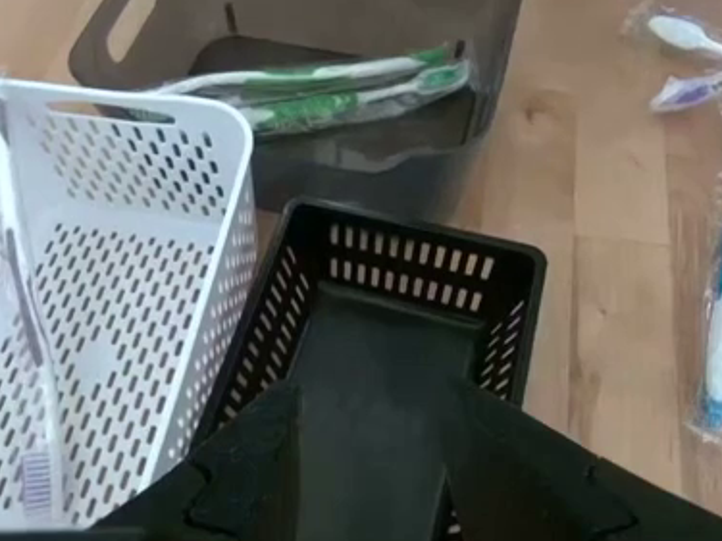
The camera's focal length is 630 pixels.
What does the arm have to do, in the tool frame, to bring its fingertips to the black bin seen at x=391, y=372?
Right 1.1 inches, down 3.1 inches, forward 6.4 inches
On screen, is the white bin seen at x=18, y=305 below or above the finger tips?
Above
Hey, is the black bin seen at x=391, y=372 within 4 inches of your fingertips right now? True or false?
False
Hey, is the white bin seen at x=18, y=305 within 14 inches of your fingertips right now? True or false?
True
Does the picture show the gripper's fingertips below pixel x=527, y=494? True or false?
False
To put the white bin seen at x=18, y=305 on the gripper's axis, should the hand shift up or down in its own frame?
Down
